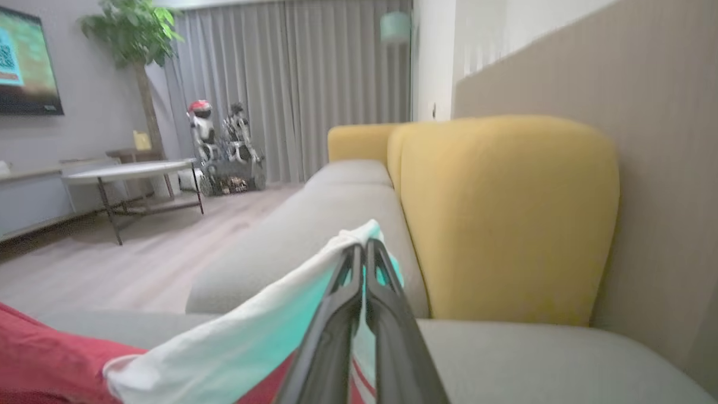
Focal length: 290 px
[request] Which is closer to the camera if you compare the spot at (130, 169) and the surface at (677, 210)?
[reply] The surface at (677, 210)
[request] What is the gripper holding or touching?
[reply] A white and turquoise cloth
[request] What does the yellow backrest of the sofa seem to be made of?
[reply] It seems to be padded and covered in fabric.
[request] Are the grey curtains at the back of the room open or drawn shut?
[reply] The grey curtains are drawn shut.
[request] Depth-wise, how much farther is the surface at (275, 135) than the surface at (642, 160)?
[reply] 11.1 ft
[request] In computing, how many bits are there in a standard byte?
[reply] Eight bits
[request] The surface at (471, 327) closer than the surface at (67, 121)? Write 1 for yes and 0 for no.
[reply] 1
